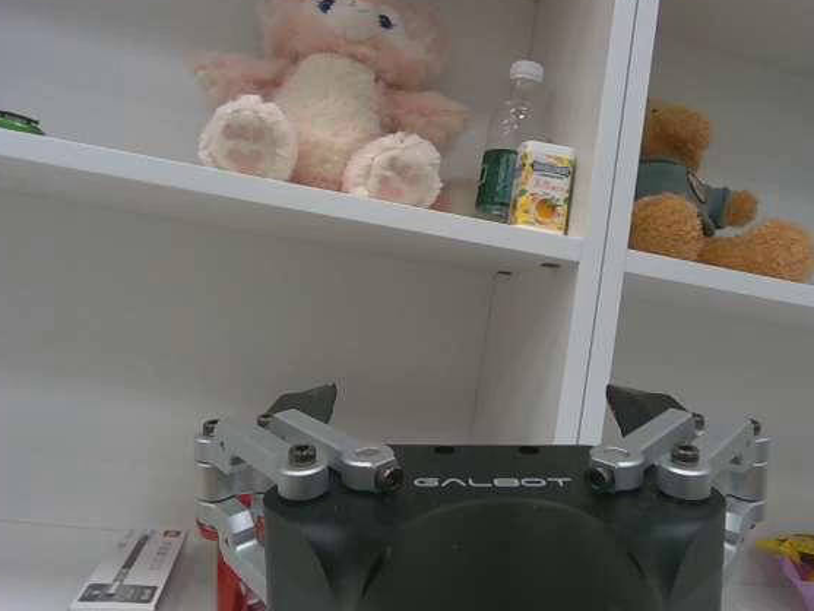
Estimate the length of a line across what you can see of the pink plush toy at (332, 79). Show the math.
Physical size ≈ 23.0 cm
Endpoints: (210, 56), (460, 104)
Size in pixels = √((460 - 210)² + (104 - 56)²) = 255 px
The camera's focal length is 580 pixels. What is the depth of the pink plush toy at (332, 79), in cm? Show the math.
Distance from the camera = focal length · physical size / size in pixels = 580 · 23.0 / 255 = 52.3 cm
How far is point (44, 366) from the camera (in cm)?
57.6
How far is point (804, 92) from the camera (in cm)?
76.8
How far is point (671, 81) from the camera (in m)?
0.731
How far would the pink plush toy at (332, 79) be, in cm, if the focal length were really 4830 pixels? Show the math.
Distance from the camera = focal length · physical size / size in pixels = 4830 · 23.0 / 255 = 435.6 cm
